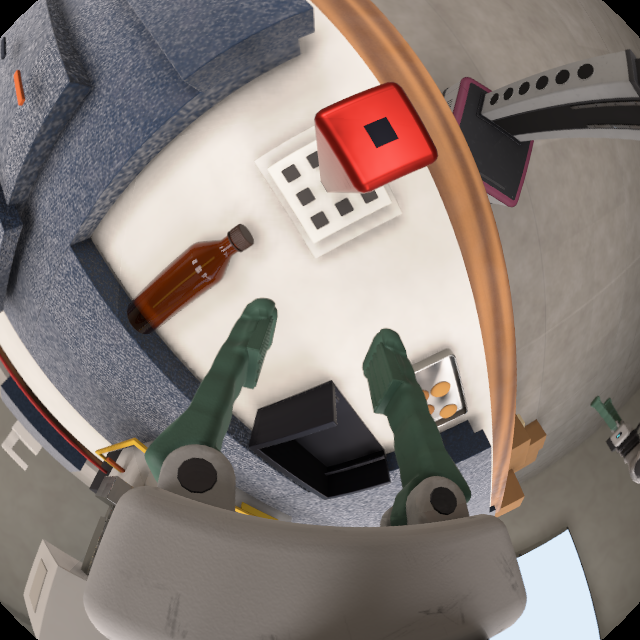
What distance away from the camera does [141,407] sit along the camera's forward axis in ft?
1.303

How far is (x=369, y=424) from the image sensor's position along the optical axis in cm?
47.7

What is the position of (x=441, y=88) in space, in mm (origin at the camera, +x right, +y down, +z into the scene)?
(528, -1006, 703)

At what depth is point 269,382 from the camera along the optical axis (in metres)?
0.423

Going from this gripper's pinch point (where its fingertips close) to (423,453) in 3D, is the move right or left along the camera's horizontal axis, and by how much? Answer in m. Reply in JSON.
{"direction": "right", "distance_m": 0.033}

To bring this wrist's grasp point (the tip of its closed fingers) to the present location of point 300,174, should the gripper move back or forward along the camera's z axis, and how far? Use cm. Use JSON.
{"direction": "forward", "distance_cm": 10.2}

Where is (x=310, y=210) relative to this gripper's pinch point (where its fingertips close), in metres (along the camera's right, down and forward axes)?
(-0.011, -0.127, 0.123)

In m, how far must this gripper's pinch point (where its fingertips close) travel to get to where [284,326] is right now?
0.241

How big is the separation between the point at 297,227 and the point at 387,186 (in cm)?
11.5

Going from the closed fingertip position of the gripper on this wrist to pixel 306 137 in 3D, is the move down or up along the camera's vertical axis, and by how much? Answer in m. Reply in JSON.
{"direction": "up", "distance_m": 0.211}

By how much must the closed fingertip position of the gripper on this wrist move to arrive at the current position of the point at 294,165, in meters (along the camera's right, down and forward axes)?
(-0.028, -0.170, 0.097)

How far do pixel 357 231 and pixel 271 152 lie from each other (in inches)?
5.36

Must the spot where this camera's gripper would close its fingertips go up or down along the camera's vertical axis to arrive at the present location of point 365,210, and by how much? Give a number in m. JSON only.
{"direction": "up", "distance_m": 0.128}

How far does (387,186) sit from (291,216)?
11.6cm

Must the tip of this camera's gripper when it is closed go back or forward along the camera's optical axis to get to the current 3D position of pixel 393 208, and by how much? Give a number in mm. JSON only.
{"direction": "forward", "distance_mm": 136}

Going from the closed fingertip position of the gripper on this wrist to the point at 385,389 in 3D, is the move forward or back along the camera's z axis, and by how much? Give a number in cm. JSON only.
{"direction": "back", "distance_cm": 3.0}

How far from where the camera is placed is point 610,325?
125.9 cm

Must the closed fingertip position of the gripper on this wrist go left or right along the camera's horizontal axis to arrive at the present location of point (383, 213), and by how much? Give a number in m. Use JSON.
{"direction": "right", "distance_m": 0.072}

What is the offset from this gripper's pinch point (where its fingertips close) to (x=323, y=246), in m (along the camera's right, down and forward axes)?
(0.003, -0.097, 0.160)

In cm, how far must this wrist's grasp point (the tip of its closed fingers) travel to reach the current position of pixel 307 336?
24.4
